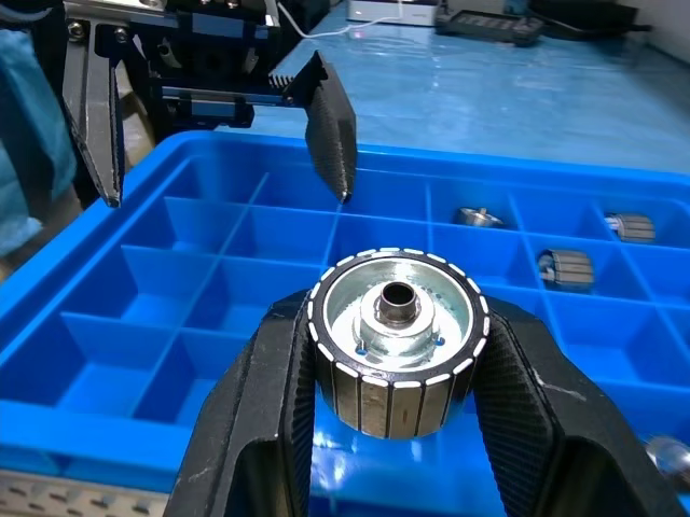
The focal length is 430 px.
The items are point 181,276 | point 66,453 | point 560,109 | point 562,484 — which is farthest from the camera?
point 560,109

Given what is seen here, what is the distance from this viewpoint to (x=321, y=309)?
0.271 feet

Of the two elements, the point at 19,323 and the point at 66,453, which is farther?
the point at 19,323

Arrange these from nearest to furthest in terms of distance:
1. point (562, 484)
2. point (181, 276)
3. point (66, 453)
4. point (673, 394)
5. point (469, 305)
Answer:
1. point (562, 484)
2. point (469, 305)
3. point (66, 453)
4. point (673, 394)
5. point (181, 276)

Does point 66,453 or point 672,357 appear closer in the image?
point 66,453

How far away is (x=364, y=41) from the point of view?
76.3cm

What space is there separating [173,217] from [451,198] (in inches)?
6.96

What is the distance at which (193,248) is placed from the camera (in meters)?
0.266

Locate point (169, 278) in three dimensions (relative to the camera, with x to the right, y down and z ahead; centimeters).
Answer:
(-9.0, 0.9, 22.4)

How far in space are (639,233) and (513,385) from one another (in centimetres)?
24.1

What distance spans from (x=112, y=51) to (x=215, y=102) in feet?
0.139

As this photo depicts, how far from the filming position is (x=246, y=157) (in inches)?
11.11

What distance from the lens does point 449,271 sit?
0.088m

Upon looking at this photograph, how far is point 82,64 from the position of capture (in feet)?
0.463

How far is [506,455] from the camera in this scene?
0.238ft

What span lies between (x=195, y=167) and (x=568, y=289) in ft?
0.797

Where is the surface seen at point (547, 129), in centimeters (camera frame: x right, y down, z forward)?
(23.1, -14.7, 46.6)

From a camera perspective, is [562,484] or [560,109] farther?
[560,109]

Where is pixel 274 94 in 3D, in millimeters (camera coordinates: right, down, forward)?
(-28, -73, 183)

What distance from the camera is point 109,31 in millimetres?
146

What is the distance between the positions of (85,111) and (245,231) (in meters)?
0.121

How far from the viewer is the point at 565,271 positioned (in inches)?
8.77

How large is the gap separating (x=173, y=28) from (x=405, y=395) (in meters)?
0.151
